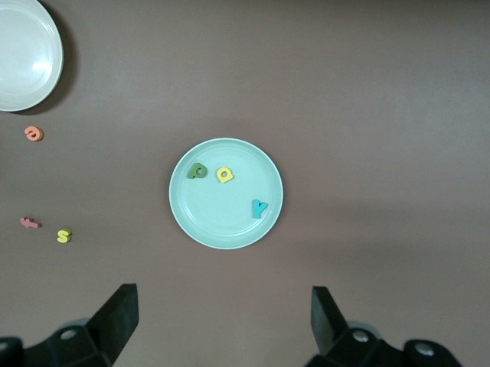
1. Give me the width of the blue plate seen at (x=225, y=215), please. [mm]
199
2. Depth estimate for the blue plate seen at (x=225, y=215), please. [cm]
54.7
